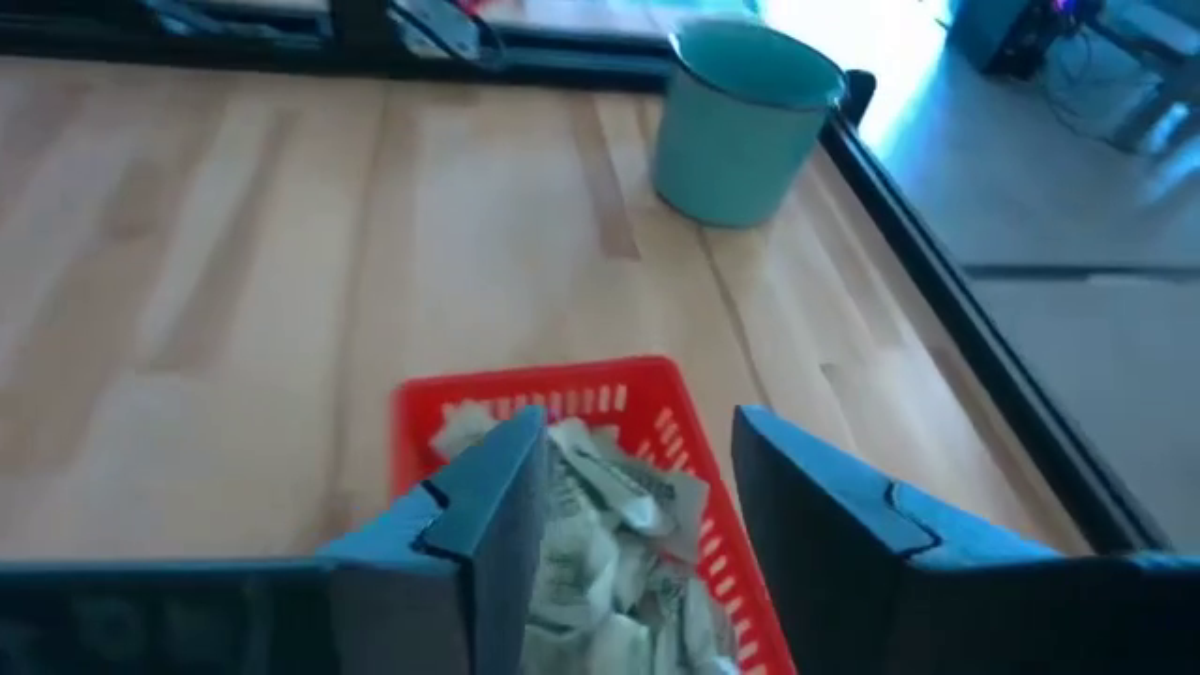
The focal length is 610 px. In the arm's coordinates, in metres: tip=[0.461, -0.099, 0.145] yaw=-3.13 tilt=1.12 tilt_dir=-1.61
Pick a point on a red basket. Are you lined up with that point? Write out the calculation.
Red basket: pixel (627, 392)
Spot straight below the gripper: (593, 633)
Offset right in the image ≈ 0.013 m
Offset up in the image ≈ 0.097 m
Image right, in the arm's axes = (cos(yaw), sin(yaw)) = (cos(-3.13), sin(-3.13)) = (-1.000, -0.012)
Image up, in the arm's axes = (-sin(yaw), cos(yaw)) = (0.012, -1.000)
Move = offset right · image right + offset up · image up = 0.013 · (-1.000, -0.012) + 0.097 · (0.012, -1.000) = (-0.012, -0.097) m
New position = tip + move = (0.461, -0.099) + (-0.012, -0.097) = (0.449, -0.196) m
Distance to move = √((-0.012)² + (-0.097)²) = 0.098 m
Lined up (within 0.02 m)? 0.098 ≥ 0.02, so no
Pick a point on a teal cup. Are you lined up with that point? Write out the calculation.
Teal cup: pixel (790, 85)
Spot straight below the gripper: (593, 633)
Offset right in the image ≈ 0.121 m
Offset up in the image ≈ 0.324 m
Image right, in the arm's axes = (cos(yaw), sin(yaw)) = (cos(-3.13), sin(-3.13)) = (-1.000, -0.012)
Image up, in the arm's axes = (-sin(yaw), cos(yaw)) = (0.012, -1.000)
Move = offset right · image right + offset up · image up = 0.121 · (-1.000, -0.012) + 0.324 · (0.012, -1.000) = (-0.117, -0.325) m
New position = tip + move = (0.461, -0.099) + (-0.117, -0.325) = (0.344, -0.424) m
Distance to move = √((-0.117)² + (-0.325)²) = 0.345 m
Lined up (within 0.02 m)? 0.345 ≥ 0.02, so no
